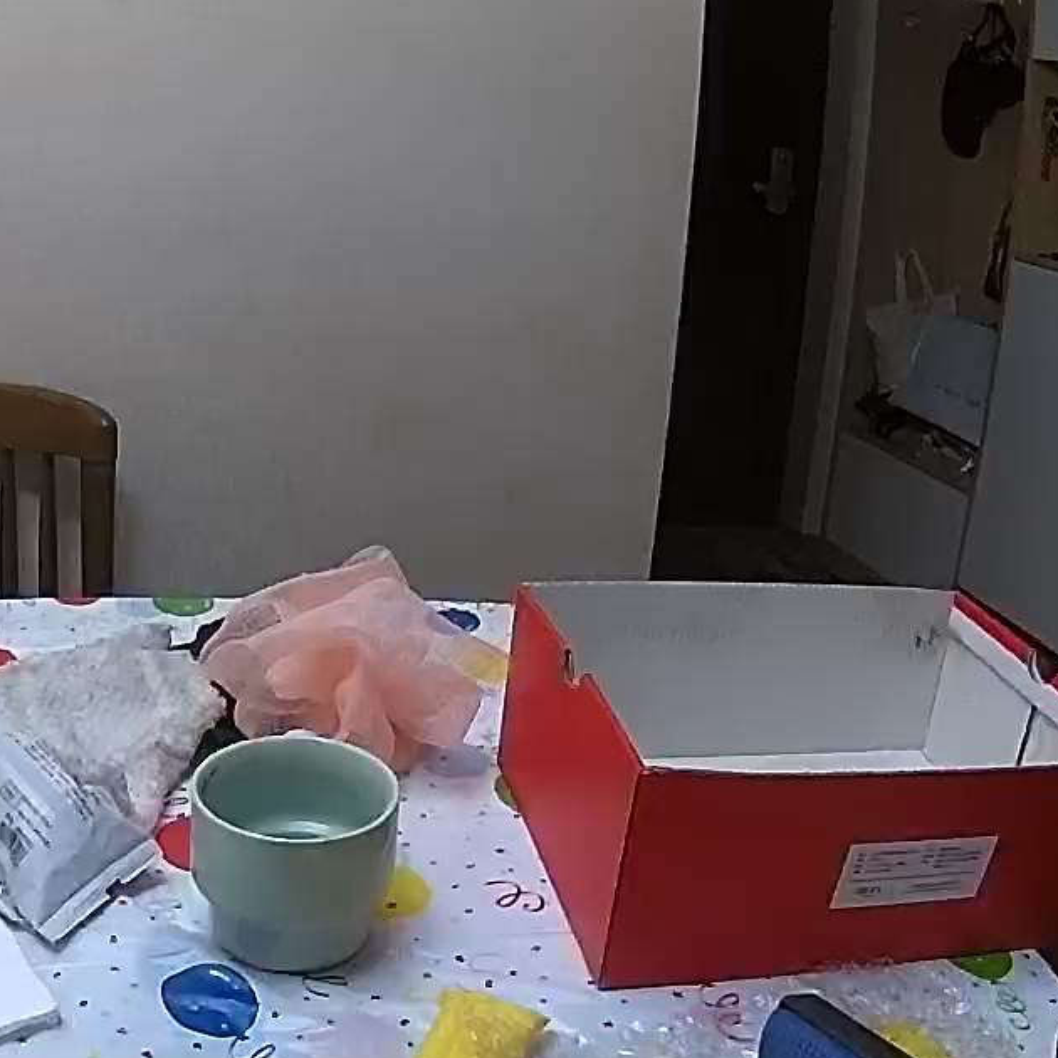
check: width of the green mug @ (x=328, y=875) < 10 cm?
Yes.
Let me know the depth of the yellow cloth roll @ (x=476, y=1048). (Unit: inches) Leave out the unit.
18.1
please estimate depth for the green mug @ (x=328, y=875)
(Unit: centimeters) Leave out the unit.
49.7
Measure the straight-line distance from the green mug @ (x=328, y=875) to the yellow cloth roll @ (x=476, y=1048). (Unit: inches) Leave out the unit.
3.6
